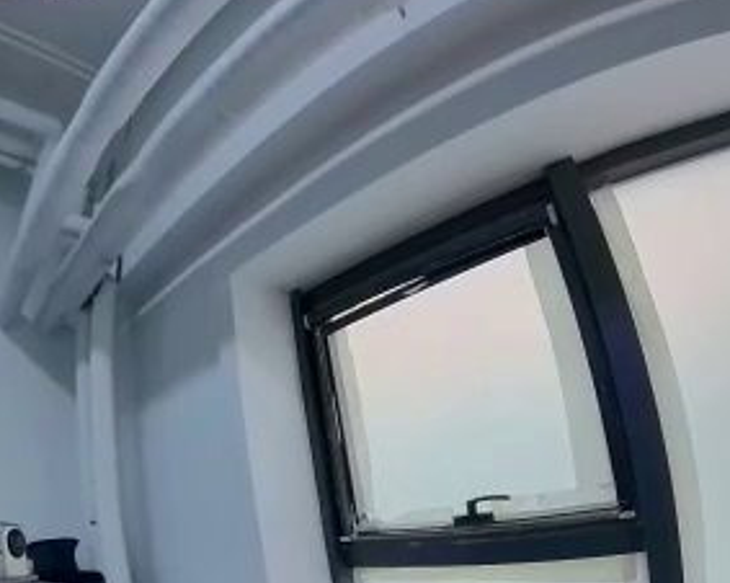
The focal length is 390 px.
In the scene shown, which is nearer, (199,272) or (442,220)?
(442,220)

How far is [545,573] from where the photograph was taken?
2.457ft

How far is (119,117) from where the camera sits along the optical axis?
0.886 m

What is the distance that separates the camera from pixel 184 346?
52.32 inches

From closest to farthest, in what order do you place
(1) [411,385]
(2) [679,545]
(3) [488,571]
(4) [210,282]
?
(2) [679,545] → (3) [488,571] → (1) [411,385] → (4) [210,282]

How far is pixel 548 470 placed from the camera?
2.807 ft

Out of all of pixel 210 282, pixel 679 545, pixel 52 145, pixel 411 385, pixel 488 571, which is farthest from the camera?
pixel 52 145

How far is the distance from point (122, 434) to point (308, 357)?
92.2cm

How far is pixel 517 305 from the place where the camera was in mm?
1036

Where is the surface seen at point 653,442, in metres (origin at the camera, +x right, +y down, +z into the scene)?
(0.614, 0.279, 0.661)

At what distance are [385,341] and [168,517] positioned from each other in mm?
1033

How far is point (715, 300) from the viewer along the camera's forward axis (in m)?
0.749

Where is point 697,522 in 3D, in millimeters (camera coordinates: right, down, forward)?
(769, 464, 608)

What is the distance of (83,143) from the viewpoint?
2.956ft

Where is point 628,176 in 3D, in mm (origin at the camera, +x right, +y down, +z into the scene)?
(676, -336, 942)

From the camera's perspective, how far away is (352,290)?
50.47 inches

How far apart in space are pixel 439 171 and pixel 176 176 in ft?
2.273

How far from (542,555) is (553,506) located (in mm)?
131

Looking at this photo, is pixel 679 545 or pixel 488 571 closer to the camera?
pixel 679 545

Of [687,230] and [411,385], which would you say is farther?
[411,385]

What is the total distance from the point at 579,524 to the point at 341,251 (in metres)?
1.004

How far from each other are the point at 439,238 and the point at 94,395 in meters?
1.344

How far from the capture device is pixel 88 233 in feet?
3.992
